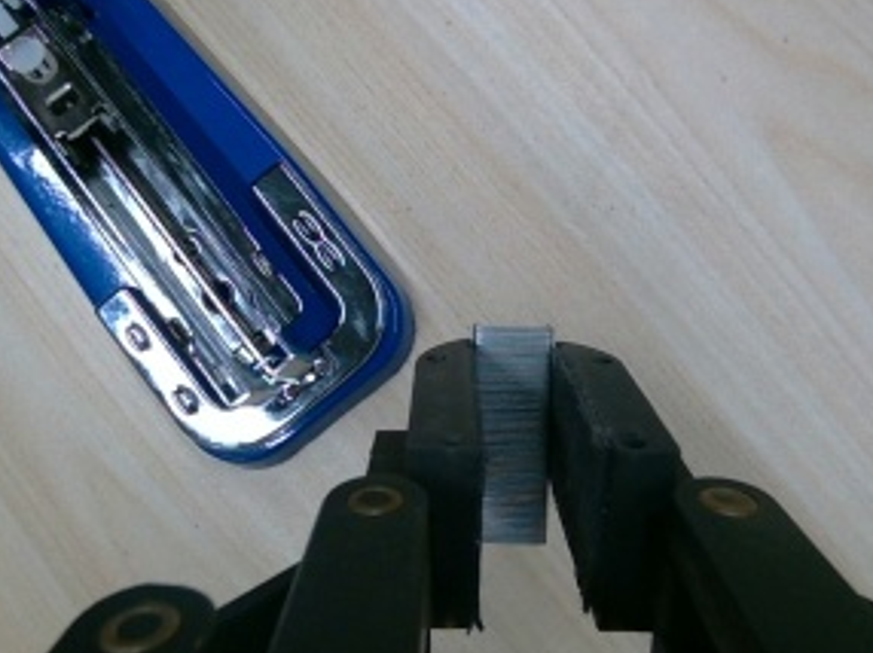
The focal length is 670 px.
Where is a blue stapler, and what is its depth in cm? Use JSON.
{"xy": [248, 303], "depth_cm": 13.5}
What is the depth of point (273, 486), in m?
0.16
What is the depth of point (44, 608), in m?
0.16
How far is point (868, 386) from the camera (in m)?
0.15
